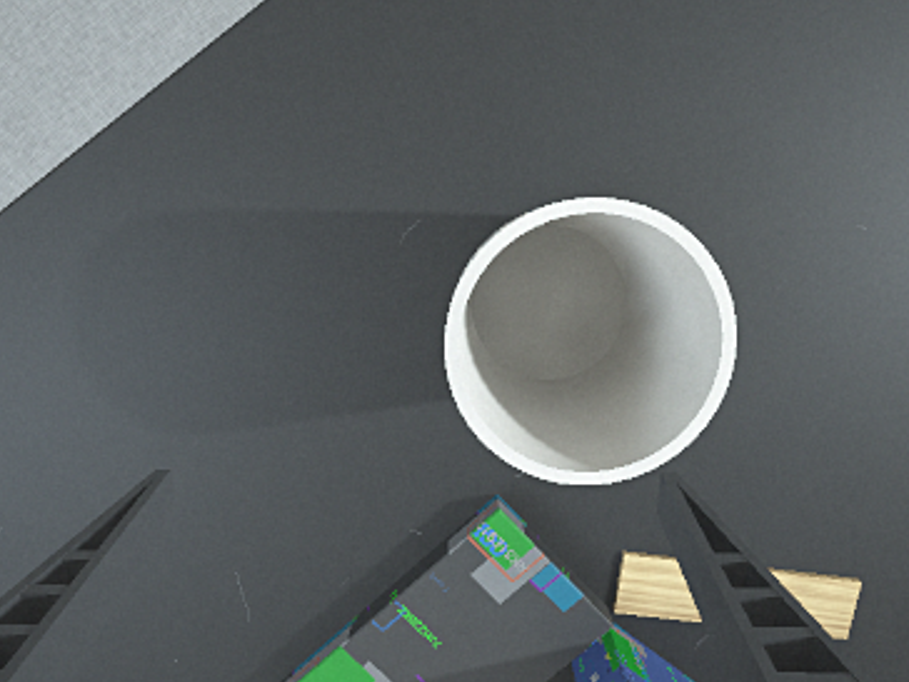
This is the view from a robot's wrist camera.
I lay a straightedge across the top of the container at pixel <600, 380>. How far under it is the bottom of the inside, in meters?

0.092 m

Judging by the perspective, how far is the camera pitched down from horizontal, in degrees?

79 deg

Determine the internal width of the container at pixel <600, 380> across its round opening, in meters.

0.074 m

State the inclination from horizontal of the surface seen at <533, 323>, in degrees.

0 deg

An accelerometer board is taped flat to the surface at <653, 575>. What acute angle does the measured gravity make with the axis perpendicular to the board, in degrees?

0 deg

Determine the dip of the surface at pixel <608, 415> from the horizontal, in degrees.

87 deg

